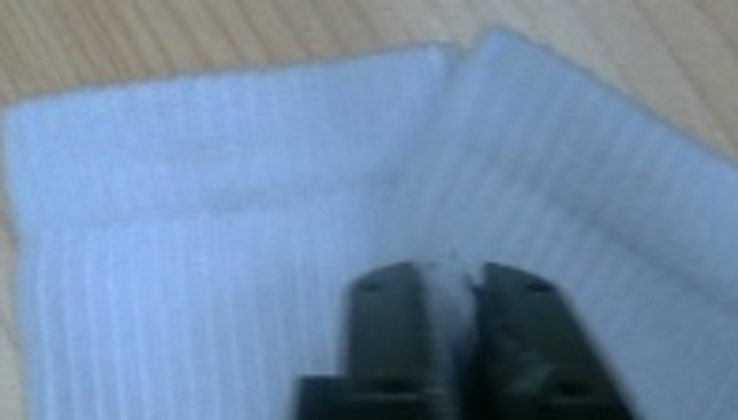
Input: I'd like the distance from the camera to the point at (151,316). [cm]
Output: 12.1 centimetres.
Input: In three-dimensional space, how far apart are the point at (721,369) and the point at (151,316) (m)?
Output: 0.080 metres.
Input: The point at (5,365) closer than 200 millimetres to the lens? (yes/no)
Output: Yes.
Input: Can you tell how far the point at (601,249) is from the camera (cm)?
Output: 10.9 centimetres.
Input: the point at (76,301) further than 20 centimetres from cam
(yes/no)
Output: No.
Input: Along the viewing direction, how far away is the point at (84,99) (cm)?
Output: 12.7 centimetres.
